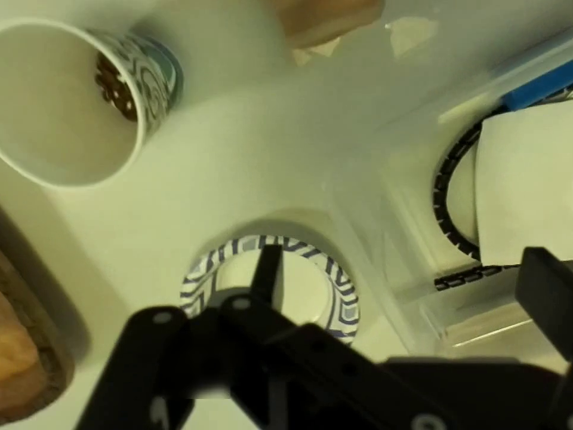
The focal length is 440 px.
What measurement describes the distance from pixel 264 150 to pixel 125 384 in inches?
10.56

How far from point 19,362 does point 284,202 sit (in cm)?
26.7

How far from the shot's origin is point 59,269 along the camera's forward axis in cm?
41.9

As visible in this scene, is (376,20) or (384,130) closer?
(376,20)

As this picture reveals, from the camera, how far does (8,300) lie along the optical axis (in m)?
0.357

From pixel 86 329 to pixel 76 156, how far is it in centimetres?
24.8

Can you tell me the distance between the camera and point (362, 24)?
0.291m

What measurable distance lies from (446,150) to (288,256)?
156 mm

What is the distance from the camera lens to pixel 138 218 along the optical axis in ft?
1.259

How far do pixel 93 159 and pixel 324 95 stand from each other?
16.1 cm

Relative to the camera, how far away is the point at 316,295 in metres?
0.392

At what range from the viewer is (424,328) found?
395 millimetres

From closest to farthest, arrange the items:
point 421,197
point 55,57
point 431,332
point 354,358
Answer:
point 354,358 → point 55,57 → point 421,197 → point 431,332

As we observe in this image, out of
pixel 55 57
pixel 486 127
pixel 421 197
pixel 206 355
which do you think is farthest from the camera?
pixel 421 197

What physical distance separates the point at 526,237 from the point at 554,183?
0.156 feet

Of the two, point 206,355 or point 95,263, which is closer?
point 206,355

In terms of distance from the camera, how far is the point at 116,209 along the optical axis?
382mm

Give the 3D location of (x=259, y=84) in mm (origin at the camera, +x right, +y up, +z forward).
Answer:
(-19, 95, 322)

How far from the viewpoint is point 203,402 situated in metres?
0.478

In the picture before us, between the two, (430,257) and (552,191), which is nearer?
(552,191)

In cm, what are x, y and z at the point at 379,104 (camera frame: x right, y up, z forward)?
(6.8, 8.1, 31.7)

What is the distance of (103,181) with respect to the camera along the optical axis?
0.239 meters

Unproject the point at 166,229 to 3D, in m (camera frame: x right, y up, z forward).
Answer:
(-0.103, -0.012, 0.385)
